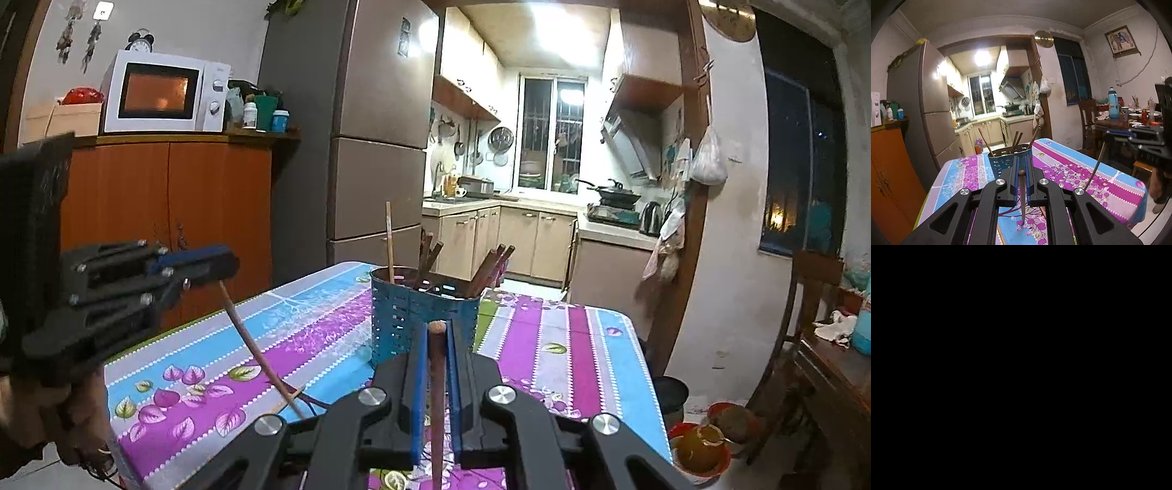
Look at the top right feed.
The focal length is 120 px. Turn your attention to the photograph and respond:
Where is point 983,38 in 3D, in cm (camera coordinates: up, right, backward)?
(129.6, -54.4, -123.3)

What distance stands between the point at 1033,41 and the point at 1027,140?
164.4 centimetres

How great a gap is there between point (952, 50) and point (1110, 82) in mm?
2797

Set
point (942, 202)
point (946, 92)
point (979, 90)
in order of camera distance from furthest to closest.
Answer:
1. point (979, 90)
2. point (946, 92)
3. point (942, 202)

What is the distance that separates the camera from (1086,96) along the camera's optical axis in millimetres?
2006

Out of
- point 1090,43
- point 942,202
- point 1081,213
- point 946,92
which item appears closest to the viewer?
point 1081,213

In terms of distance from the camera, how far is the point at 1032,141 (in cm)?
37.4

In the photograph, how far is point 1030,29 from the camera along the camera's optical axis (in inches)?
54.63

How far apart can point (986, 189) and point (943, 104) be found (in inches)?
49.08

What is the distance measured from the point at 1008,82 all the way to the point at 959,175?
2.18 meters

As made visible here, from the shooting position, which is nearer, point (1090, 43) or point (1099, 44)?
point (1099, 44)

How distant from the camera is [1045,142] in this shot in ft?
2.57

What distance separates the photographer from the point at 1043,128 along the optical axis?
182.7cm

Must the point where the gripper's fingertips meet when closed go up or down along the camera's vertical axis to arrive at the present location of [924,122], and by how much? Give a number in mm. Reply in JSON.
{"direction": "up", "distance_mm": 80}

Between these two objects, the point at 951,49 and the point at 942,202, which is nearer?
the point at 942,202

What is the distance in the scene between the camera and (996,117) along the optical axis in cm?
318.0

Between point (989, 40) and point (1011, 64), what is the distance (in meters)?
0.55

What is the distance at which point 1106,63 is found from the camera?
4.955 feet

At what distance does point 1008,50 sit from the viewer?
5.330 feet

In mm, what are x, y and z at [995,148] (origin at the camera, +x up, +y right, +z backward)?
(-531, -672, -2984)

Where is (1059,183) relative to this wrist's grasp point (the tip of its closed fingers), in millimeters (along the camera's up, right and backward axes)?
(-160, 135, -232)

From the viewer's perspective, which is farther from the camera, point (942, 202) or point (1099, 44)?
point (1099, 44)

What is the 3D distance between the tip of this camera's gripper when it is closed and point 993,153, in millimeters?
296

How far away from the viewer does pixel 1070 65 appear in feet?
5.82

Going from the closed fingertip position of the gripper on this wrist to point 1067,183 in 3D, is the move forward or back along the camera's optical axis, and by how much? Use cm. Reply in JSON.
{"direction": "forward", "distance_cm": 22.4}

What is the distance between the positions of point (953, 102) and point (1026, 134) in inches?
98.86

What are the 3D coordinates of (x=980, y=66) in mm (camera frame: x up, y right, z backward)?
(1778, -1164, -2848)
